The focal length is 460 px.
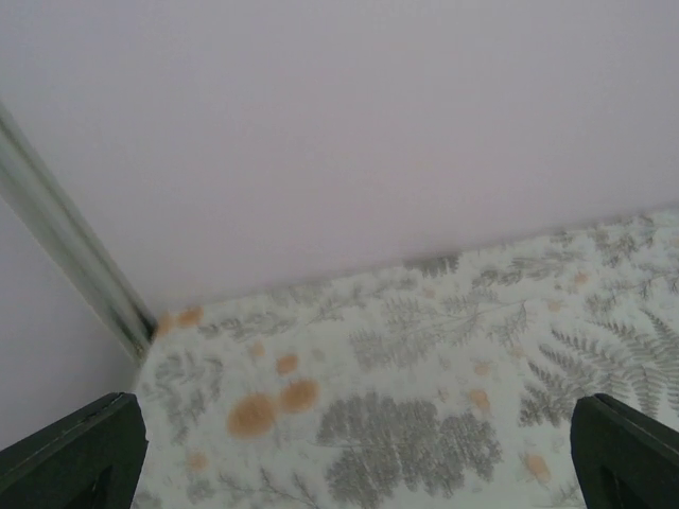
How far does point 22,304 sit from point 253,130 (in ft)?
0.766

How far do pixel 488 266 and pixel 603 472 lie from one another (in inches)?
14.41

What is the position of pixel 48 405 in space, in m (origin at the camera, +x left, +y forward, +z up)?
(0.237, 0.376, -0.123)

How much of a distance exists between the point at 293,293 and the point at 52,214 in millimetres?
230

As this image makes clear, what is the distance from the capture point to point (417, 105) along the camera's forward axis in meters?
0.374

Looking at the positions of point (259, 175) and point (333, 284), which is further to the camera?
point (333, 284)

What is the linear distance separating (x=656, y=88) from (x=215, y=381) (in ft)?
1.470

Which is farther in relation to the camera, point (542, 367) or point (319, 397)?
point (319, 397)

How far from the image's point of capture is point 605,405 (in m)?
0.082

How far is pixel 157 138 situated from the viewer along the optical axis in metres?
0.388

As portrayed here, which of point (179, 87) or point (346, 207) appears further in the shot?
point (346, 207)

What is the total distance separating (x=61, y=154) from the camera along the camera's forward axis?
0.394m

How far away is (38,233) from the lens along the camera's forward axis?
403mm

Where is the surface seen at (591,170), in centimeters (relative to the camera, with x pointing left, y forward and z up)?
(-23.2, 41.4, 7.7)

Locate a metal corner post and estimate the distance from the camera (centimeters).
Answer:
(25, 203), 38.9 centimeters

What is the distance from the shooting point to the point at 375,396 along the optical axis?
14.06 inches

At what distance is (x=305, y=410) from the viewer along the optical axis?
14.25 inches

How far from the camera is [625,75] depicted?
0.361 meters
